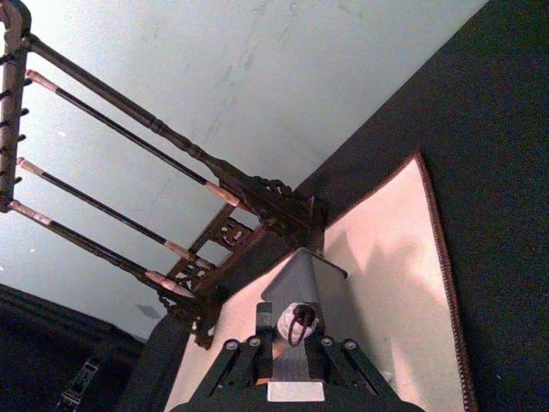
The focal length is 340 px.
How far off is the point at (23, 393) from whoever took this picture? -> 89.4cm
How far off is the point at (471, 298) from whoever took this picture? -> 18.4cm
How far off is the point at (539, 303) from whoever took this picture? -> 15.4cm
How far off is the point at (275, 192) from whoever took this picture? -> 36.0cm
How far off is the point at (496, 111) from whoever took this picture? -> 24.2cm
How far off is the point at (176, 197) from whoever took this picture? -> 60.7cm
